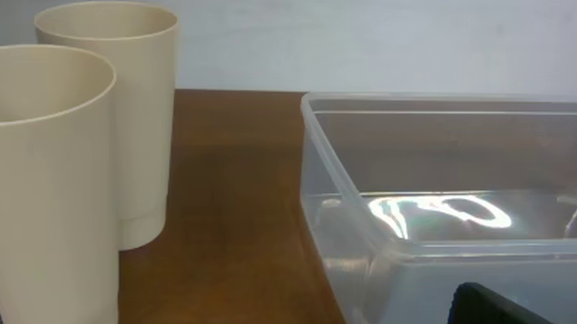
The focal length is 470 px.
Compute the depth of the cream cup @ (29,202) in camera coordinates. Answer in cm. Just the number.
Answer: 18.0
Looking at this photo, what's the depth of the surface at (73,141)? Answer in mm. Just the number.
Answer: 178
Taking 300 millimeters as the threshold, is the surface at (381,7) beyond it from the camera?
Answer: yes
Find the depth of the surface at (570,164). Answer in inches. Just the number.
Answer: 18.8
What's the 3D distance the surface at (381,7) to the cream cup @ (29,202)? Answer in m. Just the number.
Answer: 0.530
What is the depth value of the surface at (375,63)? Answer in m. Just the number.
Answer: 0.650
